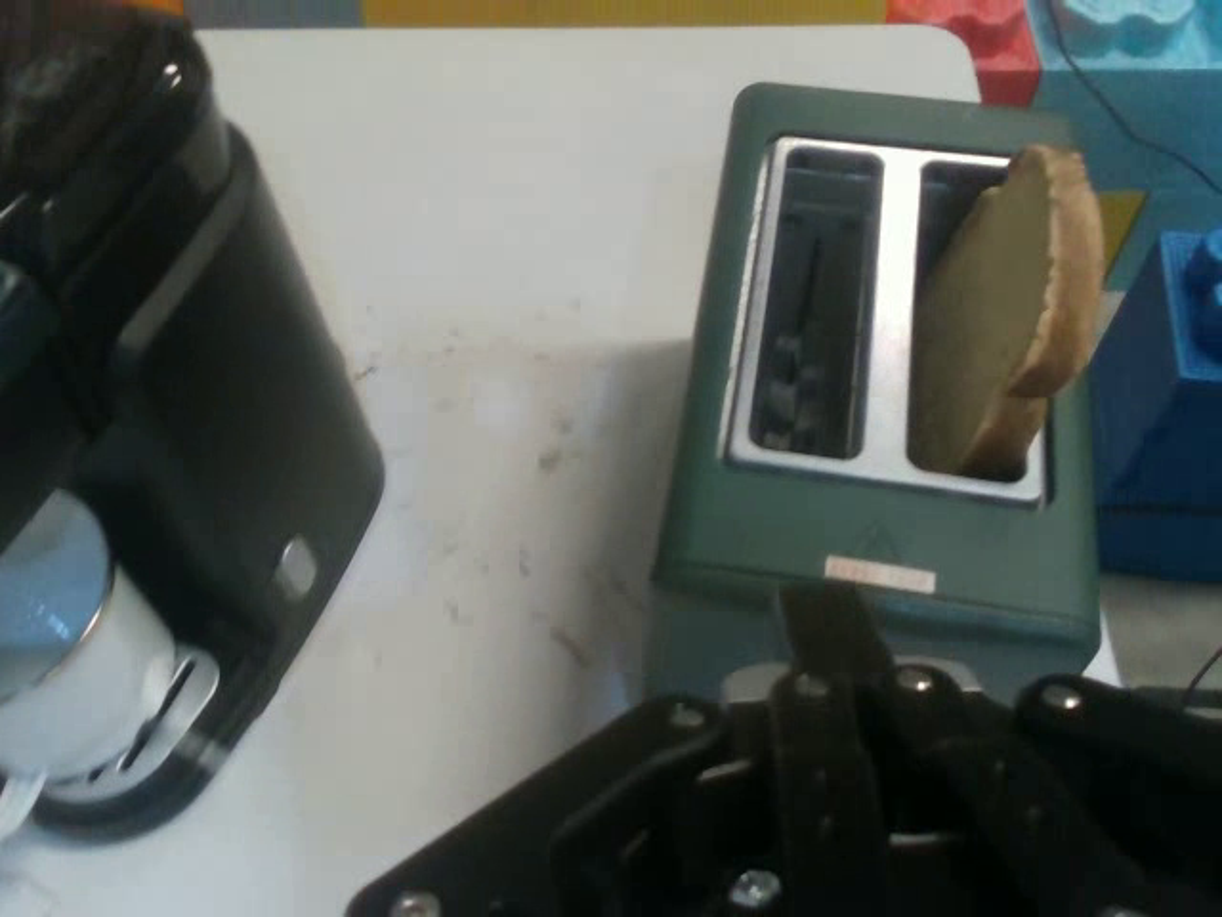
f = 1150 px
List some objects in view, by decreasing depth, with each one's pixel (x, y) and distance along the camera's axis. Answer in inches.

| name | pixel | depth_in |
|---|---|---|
| red plastic block | [997, 35] | 42.5 |
| blue plastic block | [1159, 62] | 42.2 |
| blue plastic block | [1156, 375] | 36.5 |
| white mug | [86, 661] | 15.1 |
| bread slice | [1005, 319] | 13.7 |
| black coffee maker | [168, 362] | 13.6 |
| green toaster | [793, 465] | 13.5 |

